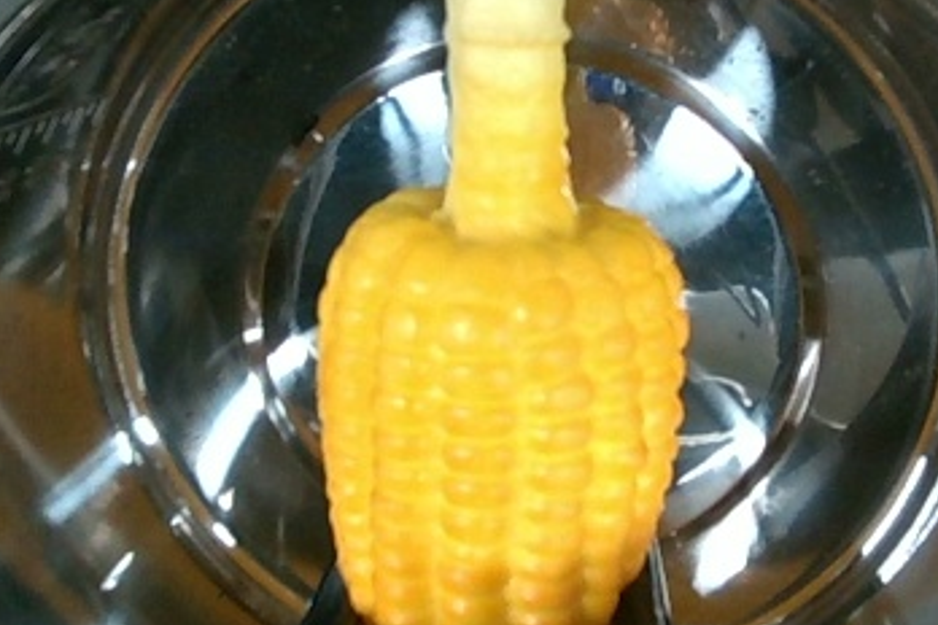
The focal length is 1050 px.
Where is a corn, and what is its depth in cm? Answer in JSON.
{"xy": [502, 321], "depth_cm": 11.9}
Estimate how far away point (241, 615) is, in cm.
23.6
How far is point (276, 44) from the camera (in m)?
0.223
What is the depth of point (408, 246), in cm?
12.4
